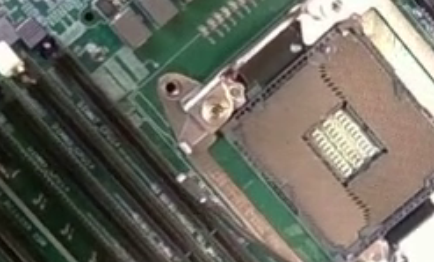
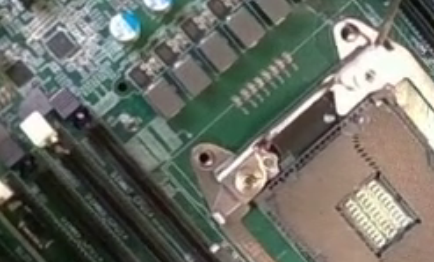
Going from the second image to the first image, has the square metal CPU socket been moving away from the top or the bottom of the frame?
The bottom
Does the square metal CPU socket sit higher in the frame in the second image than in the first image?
No
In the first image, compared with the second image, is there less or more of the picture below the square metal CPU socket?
More
